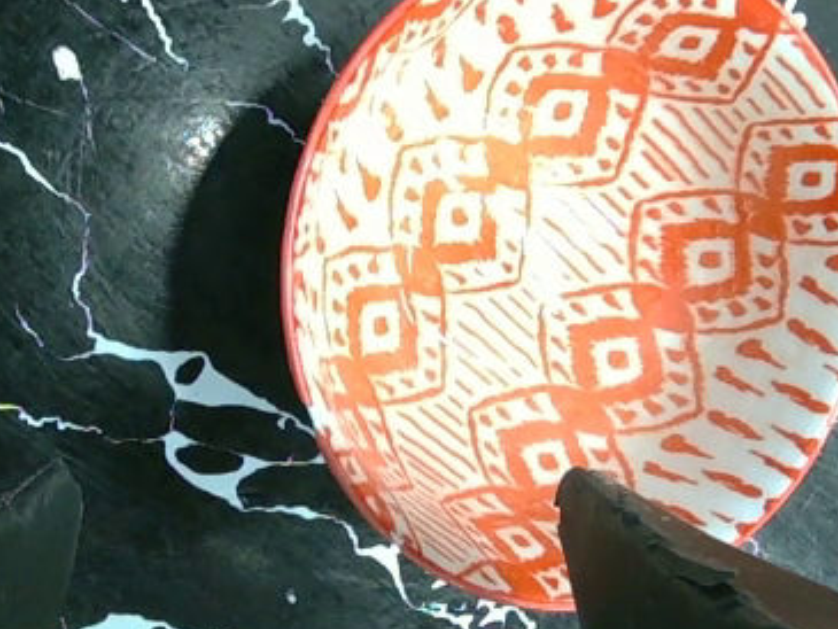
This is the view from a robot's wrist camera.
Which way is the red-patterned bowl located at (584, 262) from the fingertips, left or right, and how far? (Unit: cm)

5.8 centimetres to the right.

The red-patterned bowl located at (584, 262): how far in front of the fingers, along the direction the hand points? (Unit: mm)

Roughly 69 millimetres.

